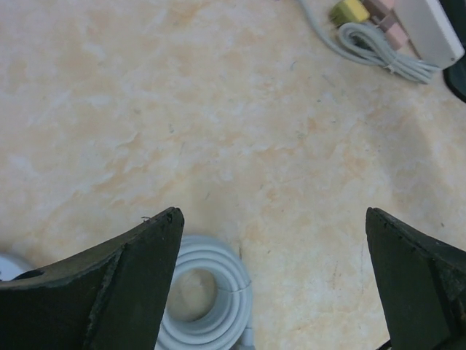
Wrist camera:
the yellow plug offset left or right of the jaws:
10.0 cm right.
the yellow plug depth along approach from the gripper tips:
38.8 cm.
